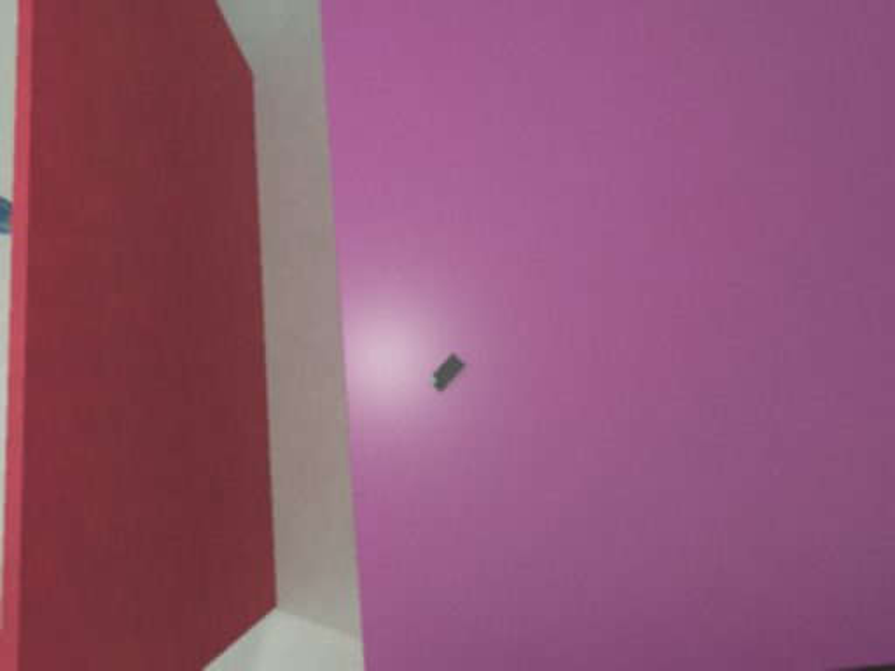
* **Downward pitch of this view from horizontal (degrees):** 79
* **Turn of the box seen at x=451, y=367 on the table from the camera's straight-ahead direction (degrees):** 42
